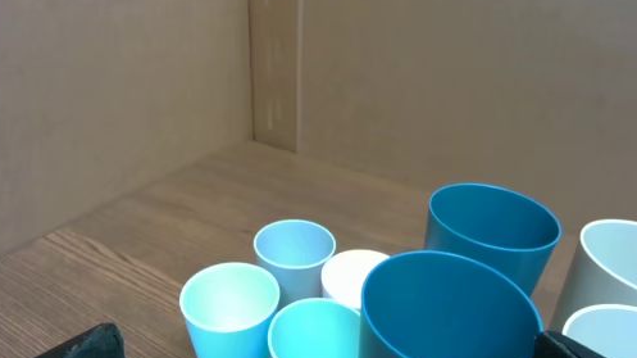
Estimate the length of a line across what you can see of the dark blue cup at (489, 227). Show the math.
Physical size ≈ 9.0 cm
Edge pixels: (430, 201), (549, 255)
Size in pixels = √((549 - 430)² + (255 - 201)²) = 131 px
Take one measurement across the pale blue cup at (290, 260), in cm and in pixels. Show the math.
Physical size ≈ 7.1 cm
Edge pixels: (265, 268), (335, 248)
Size in pixels = √((335 - 265)² + (268 - 248)²) = 73 px
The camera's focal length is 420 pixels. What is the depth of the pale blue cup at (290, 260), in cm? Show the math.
Distance = focal length · physical size / size in pixels = 420 · 7.1 / 73 = 40.8 cm
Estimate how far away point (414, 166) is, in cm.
68.3
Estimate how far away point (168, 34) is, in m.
0.595
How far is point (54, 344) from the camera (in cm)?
37.4
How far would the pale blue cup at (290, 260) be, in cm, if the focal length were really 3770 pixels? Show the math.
Distance = focal length · physical size / size in pixels = 3770 · 7.1 / 73 = 366.7 cm
